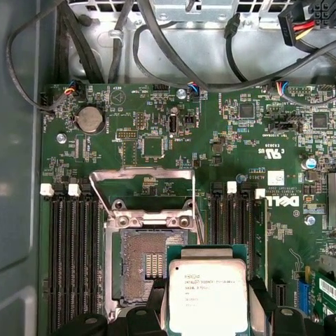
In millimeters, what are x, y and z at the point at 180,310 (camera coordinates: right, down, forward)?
(6, 70, 134)

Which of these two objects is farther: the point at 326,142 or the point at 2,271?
the point at 326,142

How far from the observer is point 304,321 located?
94 millimetres

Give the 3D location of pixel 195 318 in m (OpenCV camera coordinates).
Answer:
(0.014, 0.073, 0.133)

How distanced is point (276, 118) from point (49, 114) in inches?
7.03

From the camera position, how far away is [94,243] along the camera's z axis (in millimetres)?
215

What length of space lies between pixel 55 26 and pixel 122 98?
9.0 centimetres

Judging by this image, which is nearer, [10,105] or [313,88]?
[10,105]

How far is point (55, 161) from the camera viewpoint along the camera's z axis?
224 mm

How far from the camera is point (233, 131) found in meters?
0.216

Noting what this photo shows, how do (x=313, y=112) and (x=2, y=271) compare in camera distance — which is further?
(x=313, y=112)

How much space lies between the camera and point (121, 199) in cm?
21.9

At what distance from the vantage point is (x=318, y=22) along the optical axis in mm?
137

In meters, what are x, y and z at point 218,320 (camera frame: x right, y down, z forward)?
(0.024, 0.074, 0.131)

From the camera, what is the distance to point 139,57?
0.240 m

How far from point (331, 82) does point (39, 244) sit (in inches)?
10.74

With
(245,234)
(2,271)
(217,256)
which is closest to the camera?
(217,256)

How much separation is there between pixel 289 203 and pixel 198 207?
71 mm

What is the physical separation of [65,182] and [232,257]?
144 mm

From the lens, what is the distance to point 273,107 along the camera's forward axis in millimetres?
215

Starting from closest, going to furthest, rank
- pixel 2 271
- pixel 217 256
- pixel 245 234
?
1. pixel 217 256
2. pixel 2 271
3. pixel 245 234

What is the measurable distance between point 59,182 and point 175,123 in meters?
0.102

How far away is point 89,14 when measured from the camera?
0.778 feet
